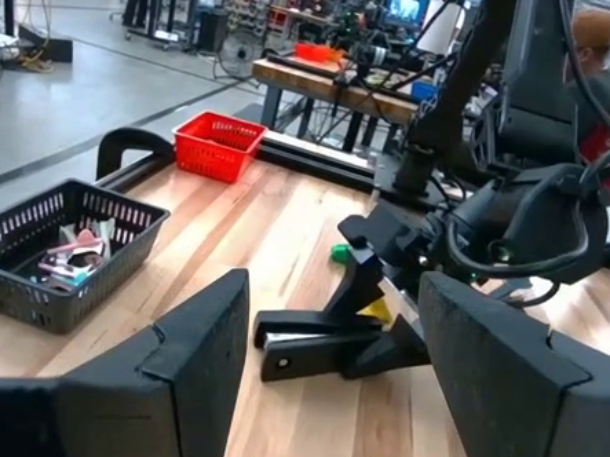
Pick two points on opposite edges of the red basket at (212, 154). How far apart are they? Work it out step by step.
Real size ≈ 11.4 cm
Edges: (175, 134), (252, 156)
Size in the image = √((252 - 175)² + (156 - 134)²) = 80 px
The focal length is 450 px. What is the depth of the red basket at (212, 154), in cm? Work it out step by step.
Depth = focal length · real size / size in the image = 450 · 11.4 / 80 = 64.1 cm
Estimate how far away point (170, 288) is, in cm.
42.1
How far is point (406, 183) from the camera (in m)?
0.749
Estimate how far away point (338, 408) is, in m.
0.344
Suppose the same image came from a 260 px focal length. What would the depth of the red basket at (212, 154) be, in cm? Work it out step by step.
Depth = focal length · real size / size in the image = 260 · 11.4 / 80 = 37.0 cm
